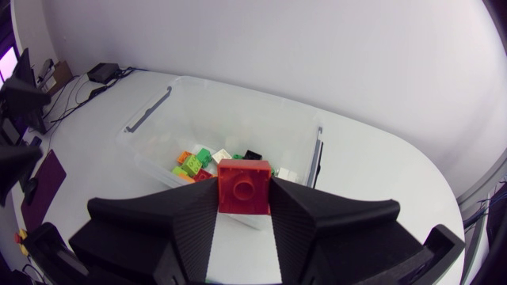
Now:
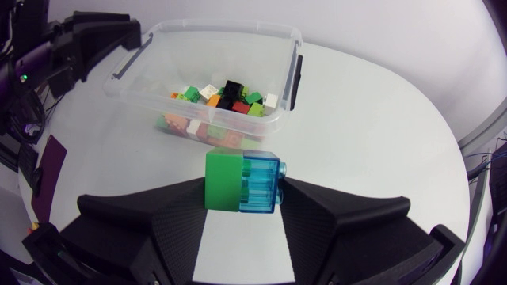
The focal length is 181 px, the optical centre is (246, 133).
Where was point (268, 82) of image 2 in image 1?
[284, 157]
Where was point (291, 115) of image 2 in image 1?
hidden
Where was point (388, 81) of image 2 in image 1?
[395, 147]
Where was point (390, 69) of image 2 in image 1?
[397, 133]
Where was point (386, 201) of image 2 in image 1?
on the gripper
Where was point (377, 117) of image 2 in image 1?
[381, 187]
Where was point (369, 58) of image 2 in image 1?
[378, 123]
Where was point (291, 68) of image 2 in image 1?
[313, 158]
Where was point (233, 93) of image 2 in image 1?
hidden
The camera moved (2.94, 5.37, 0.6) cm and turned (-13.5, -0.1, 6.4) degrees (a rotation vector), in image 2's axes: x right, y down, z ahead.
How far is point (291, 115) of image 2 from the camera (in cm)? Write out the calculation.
Match in image 1: hidden, so can't triangulate
Estimated depth ≈ 37.2 cm
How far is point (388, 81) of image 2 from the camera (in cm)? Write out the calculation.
Match in image 1: (395, 147)
Lens distortion: too large to triangulate
Estimated depth ≈ 41.3 cm
